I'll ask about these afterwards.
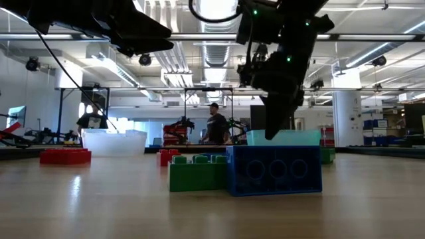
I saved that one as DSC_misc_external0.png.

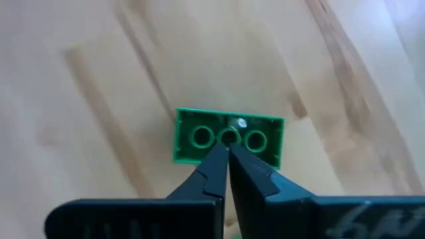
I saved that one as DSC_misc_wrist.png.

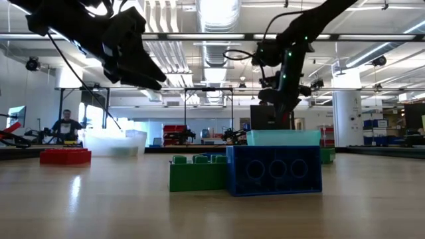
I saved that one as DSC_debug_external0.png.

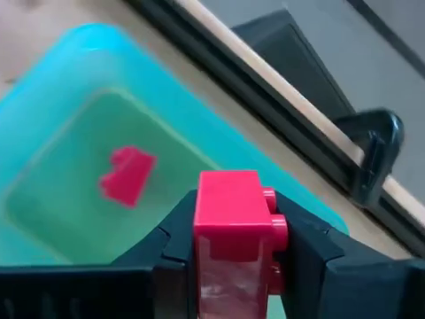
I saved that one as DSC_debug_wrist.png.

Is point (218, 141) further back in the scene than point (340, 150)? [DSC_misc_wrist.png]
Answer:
Nope
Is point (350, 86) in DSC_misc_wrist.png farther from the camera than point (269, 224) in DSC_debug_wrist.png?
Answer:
Yep
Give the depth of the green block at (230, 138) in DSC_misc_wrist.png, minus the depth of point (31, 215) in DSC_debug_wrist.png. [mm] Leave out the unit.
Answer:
-56
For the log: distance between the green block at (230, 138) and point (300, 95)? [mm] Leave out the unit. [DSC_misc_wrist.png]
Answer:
65
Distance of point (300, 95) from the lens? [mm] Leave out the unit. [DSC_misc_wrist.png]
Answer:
151
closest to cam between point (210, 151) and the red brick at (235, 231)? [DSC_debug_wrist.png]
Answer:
red brick at (235, 231)
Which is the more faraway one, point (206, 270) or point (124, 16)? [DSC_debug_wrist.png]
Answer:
point (124, 16)
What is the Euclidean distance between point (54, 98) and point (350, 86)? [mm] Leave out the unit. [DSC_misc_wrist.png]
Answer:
202
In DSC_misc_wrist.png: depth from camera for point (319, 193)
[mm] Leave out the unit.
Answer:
154
